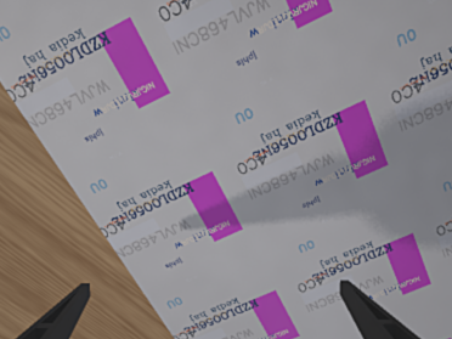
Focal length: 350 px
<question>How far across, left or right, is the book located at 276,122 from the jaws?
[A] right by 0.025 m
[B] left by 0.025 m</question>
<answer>[A] right by 0.025 m</answer>
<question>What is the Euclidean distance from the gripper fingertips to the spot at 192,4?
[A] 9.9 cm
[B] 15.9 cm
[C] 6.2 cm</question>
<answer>[A] 9.9 cm</answer>
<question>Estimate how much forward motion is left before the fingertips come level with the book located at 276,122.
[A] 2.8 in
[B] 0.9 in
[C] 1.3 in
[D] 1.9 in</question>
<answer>[C] 1.3 in</answer>
